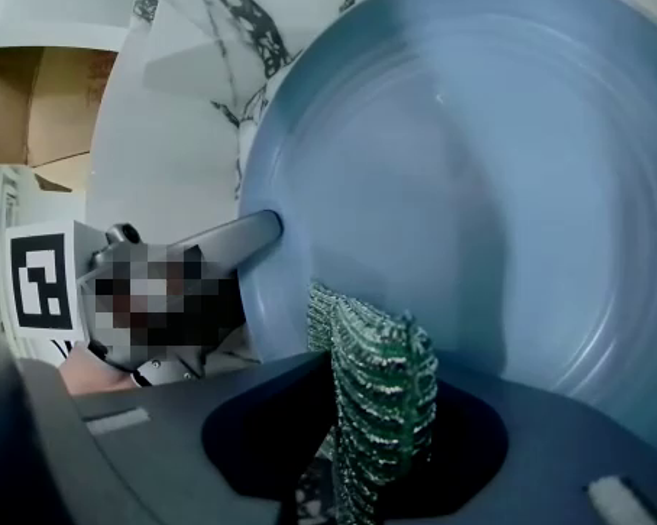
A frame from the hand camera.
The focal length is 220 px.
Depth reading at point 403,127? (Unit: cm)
8.9
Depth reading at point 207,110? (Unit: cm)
22.1
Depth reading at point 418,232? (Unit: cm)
9.3
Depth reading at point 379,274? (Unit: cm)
11.1
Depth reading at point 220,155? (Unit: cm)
24.3
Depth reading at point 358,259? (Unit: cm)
12.0
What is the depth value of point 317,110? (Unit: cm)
12.0
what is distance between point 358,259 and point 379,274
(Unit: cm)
1.6
